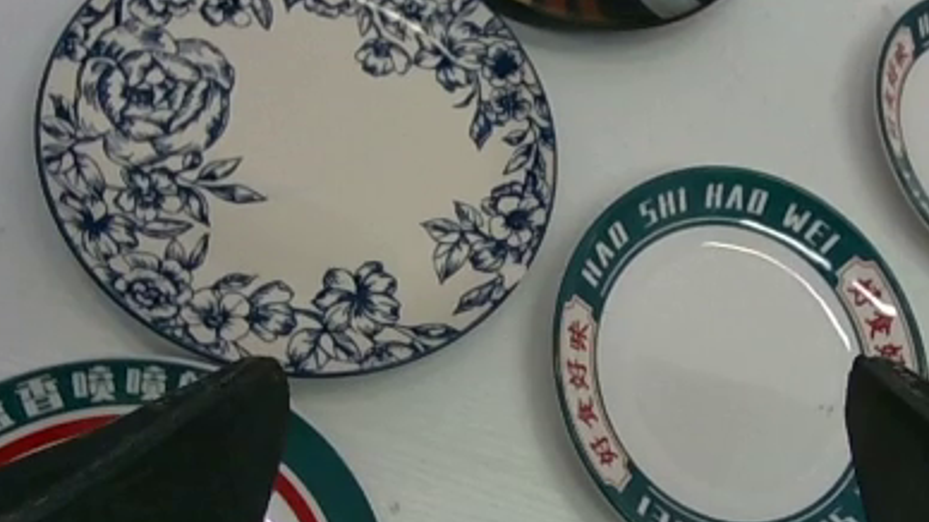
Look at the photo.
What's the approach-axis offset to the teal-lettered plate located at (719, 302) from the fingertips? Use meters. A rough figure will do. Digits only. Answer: 0.20
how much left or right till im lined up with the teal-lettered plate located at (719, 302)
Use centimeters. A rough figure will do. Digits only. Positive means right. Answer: 6
